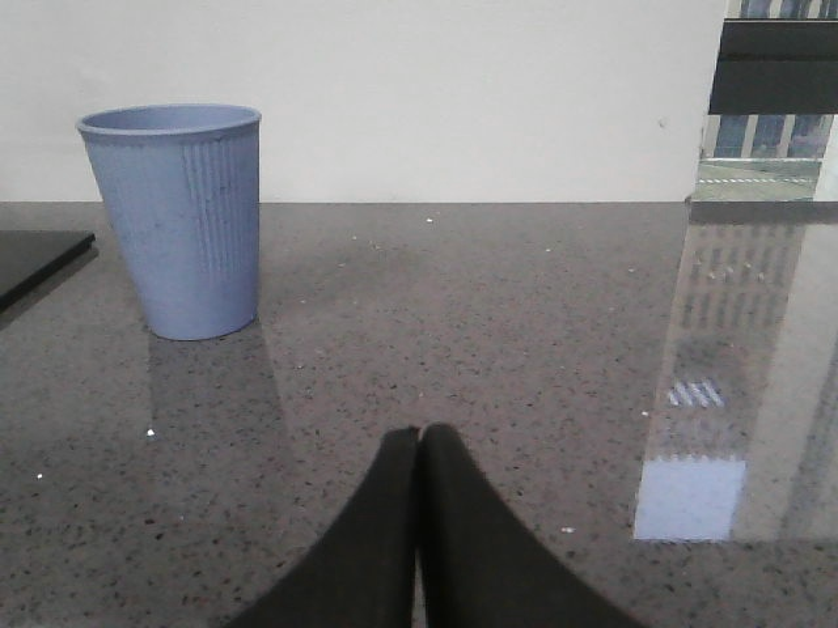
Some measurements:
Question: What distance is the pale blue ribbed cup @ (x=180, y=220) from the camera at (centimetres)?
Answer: 29.5

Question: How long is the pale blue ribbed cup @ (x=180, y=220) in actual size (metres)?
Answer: 0.123

